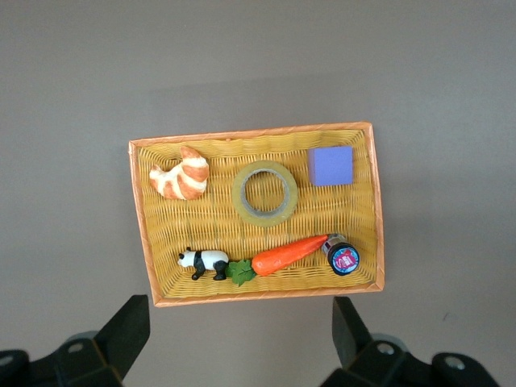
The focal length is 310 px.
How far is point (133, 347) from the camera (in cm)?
13.3
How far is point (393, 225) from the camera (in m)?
0.58
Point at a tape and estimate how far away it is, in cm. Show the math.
Position in the image: (255, 217)
Opposite edges: (252, 163), (276, 224)
Size in pixels = √((276 − 252)² + (224 − 163)²) = 66 px
Physical size ≈ 11.1 cm
Distance from the camera = focal length × physical size / size in pixels = 310 × 11.1 / 66 = 52.1 cm
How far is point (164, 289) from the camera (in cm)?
54.6
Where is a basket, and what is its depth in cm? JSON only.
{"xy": [205, 223], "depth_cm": 57.6}
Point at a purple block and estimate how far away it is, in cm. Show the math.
Position in the image: (330, 164)
Opposite edges: (329, 147), (331, 184)
Size in pixels = √((331 − 329)² + (184 − 147)²) = 37 px
Physical size ≈ 5.9 cm
Distance from the camera = focal length × physical size / size in pixels = 310 × 5.9 / 37 = 49.4 cm
